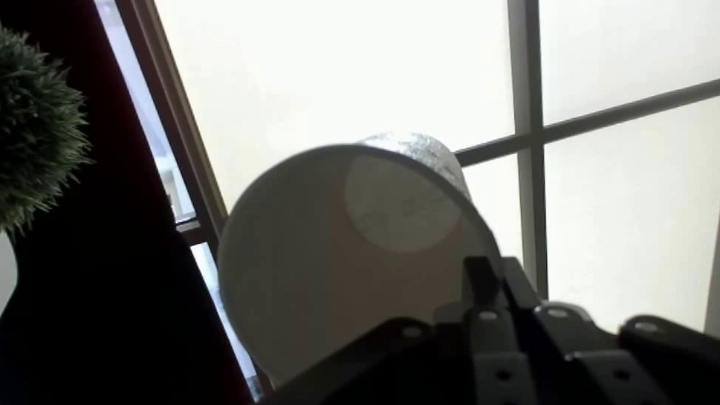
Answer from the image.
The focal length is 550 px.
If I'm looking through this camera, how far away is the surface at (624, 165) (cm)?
In camera coordinates, the surface at (624, 165) has a depth of 177 centimetres.
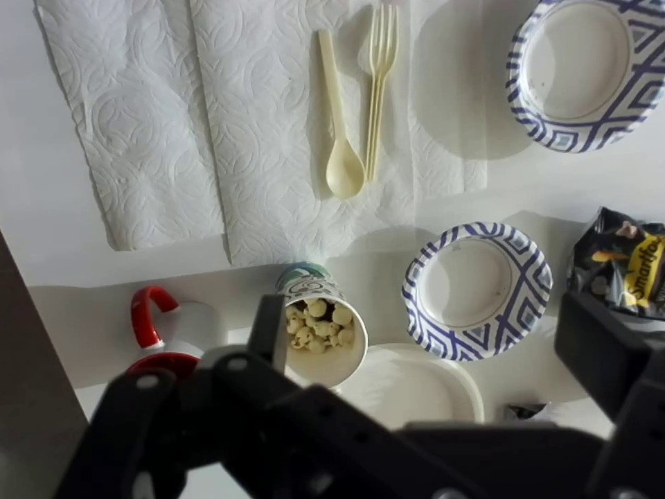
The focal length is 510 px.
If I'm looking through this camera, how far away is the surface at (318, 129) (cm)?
In camera coordinates, the surface at (318, 129) has a depth of 46 centimetres.
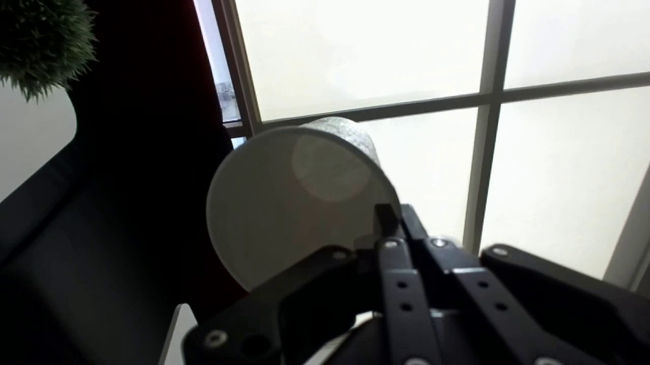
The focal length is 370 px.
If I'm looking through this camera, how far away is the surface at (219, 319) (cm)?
In camera coordinates, the surface at (219, 319) has a depth of 9 centimetres.
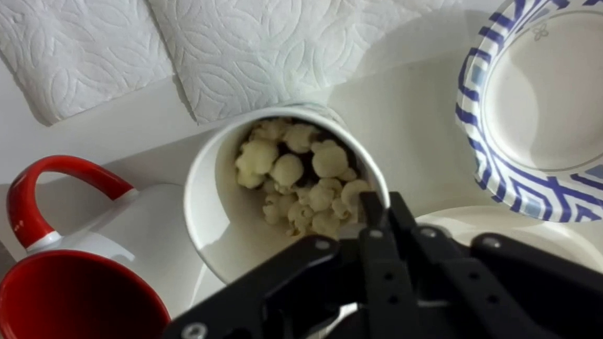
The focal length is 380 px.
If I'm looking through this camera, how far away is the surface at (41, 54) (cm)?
In camera coordinates, the surface at (41, 54) has a depth of 26 centimetres.
